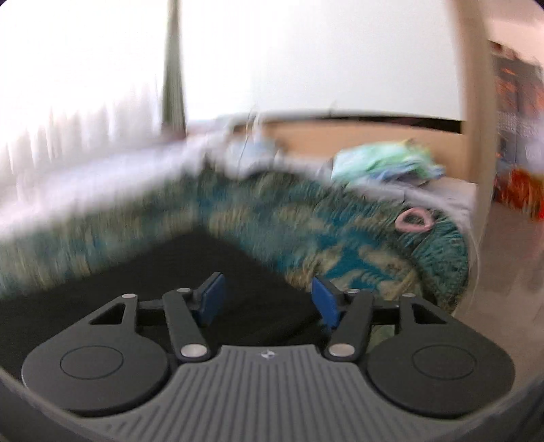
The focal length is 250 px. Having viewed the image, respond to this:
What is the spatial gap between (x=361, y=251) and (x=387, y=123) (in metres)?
0.51

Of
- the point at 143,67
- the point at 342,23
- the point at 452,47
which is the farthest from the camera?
the point at 143,67

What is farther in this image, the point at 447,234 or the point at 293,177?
the point at 293,177

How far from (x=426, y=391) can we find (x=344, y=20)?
81.7cm

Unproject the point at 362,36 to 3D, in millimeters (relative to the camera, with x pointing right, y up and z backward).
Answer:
(254, 501, -535)

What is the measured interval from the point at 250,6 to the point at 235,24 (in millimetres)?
127

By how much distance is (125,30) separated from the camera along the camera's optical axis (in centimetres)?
117.2

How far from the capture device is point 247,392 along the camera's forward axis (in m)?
0.04

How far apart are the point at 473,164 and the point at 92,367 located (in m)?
0.71

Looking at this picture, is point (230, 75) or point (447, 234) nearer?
point (447, 234)

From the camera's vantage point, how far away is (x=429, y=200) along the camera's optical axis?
31.1cm

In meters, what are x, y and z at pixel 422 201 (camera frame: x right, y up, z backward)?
(0.217, 0.024, -0.317)

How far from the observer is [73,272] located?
0.820ft

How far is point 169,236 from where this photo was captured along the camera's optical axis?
1.040 ft

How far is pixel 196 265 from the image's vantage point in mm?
246

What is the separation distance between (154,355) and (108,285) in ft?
0.73

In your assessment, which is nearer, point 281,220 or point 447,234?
point 447,234

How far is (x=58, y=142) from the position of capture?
1.13 m

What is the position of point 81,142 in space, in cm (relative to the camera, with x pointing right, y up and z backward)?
(-120.6, 48.3, -124.0)

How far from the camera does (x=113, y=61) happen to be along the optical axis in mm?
1208

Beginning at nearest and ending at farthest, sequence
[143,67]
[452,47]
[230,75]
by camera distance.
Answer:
[452,47], [230,75], [143,67]

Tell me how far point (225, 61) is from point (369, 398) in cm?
126.4

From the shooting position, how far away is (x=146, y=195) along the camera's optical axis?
1.872 feet
